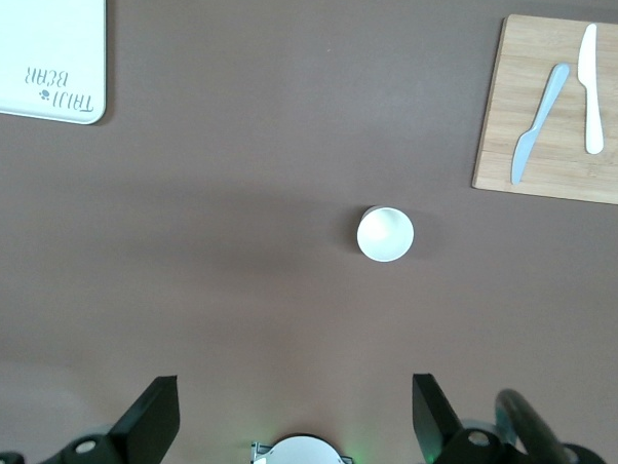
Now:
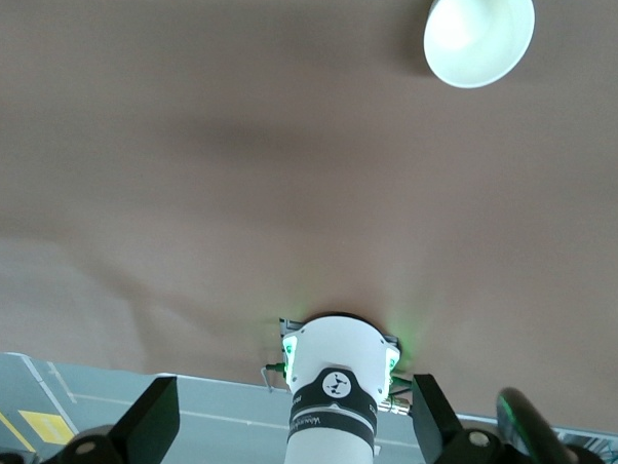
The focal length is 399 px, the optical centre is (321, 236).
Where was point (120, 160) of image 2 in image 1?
[147, 301]
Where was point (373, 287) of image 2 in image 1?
[330, 408]
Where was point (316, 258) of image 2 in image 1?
[286, 382]
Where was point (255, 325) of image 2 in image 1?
[228, 450]
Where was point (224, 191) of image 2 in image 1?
[221, 326]
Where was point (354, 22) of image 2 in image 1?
[318, 222]
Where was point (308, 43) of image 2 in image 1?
[290, 232]
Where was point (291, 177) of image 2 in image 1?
[272, 316]
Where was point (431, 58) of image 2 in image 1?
[361, 244]
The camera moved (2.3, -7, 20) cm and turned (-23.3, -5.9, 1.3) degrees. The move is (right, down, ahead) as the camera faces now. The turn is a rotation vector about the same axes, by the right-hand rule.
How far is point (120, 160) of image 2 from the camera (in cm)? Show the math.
In image 1: (147, 301)
Lens distortion: small
Without the rotation = (147, 301) rotated by (23.3, 5.9, -1.3) degrees = (192, 140)
Disparity in x = 192 − 120 = 72 px
Pixels from centre = 192 − 321 = -129 px
Depth = (focal length × move right − pixels from centre × move ahead) / disparity = (399 × 2.3 − (-129) × 20) / 72 = (917.7 − (-2580)) / 72 = 3497.7 / 72 = 48.6 cm
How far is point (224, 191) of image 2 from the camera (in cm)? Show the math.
In image 1: (221, 326)
Lens distortion: small
Without the rotation = (221, 326) rotated by (23.3, 5.9, -1.3) degrees = (265, 163)
Disparity in x = 265 − 224 = 41 px
Pixels from centre = 265 − 321 = -56 px
Depth = (focal length × move right − pixels from centre × move ahead) / disparity = (399 × 2.3 − (-56) × 20) / 41 = (917.7 − (-1120)) / 41 = 2037.7 / 41 = 49.7 cm
